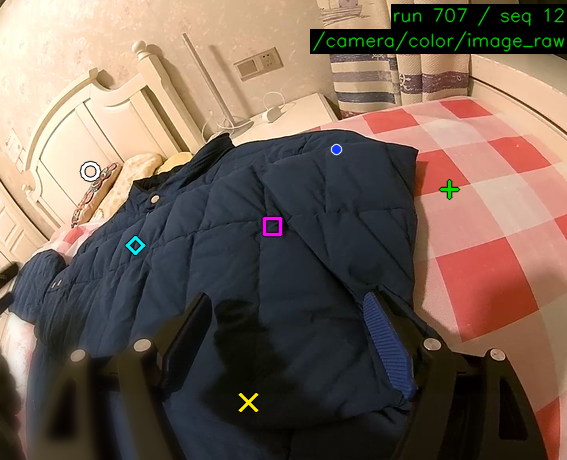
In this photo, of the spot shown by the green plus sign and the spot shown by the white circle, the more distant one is the spot shown by the white circle.
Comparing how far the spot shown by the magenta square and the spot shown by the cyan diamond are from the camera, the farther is the spot shown by the cyan diamond.
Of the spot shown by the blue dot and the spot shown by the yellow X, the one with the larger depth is the spot shown by the blue dot.
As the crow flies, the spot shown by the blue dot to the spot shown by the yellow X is 18.3 cm.
